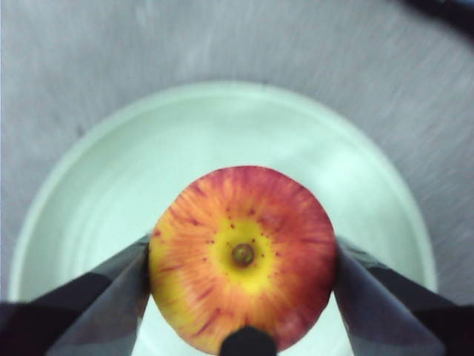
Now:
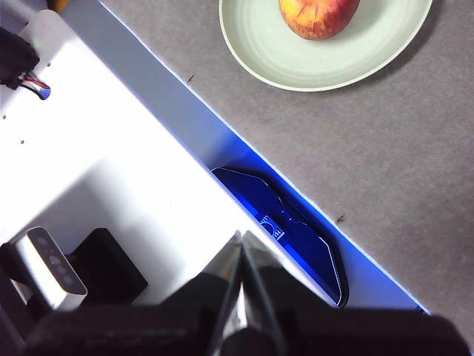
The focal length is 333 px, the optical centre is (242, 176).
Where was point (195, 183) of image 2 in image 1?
out of view
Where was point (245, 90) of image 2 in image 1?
out of view
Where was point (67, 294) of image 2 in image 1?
out of view
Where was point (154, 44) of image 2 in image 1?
out of view
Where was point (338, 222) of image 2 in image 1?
out of view
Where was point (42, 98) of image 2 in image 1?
out of view
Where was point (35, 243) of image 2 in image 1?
out of view
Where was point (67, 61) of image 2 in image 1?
out of view
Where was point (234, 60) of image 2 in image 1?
out of view
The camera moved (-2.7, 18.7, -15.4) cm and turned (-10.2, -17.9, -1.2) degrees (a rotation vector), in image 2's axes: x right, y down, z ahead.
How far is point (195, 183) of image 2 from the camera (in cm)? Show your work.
Match in image 1: out of view, so can't triangulate
Depth by eye ≈ 35.3 cm
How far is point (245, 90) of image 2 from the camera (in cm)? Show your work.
Match in image 1: out of view, so can't triangulate
Depth by eye ≈ 35.3 cm
